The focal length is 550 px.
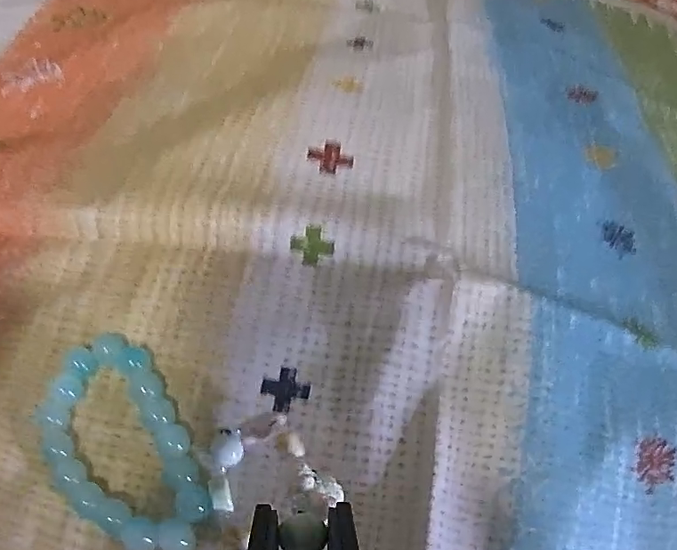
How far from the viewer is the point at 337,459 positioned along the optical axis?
16.5 centimetres

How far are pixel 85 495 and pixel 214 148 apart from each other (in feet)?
0.52

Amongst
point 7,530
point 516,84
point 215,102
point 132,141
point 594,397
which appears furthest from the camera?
point 516,84

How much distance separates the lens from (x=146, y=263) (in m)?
0.20

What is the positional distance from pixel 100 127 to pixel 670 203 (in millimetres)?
304

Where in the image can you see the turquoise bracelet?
(64, 452)

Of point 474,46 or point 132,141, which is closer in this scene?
point 132,141

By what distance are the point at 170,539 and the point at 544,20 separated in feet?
1.43

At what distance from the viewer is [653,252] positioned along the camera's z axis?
0.24m

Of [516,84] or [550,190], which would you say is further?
[516,84]

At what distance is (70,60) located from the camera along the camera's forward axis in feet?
0.95

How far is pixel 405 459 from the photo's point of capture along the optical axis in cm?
16.5

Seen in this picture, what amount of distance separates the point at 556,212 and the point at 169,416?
0.19 meters

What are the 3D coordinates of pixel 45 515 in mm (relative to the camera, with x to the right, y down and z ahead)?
(-95, 74, 146)

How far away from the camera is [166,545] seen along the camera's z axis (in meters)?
0.14

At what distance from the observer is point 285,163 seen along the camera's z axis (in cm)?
23.8

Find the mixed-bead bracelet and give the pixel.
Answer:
[229,448]

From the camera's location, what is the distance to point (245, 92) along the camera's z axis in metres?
0.27

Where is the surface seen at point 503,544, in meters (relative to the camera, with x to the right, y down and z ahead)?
(0.054, 0.082, 0.152)
